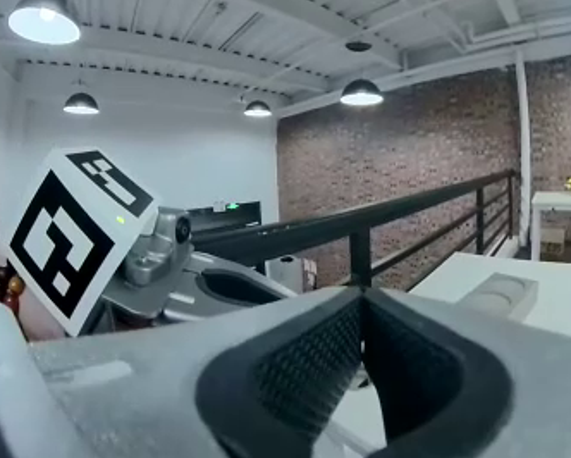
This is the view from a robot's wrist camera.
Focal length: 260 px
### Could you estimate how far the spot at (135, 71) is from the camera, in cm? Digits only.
433.1

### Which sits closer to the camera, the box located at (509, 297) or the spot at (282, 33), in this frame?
box located at (509, 297)

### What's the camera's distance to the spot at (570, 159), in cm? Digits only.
174.3

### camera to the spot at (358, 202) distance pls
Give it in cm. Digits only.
458.1

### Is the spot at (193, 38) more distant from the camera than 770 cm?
no

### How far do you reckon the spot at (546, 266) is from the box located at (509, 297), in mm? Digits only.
399

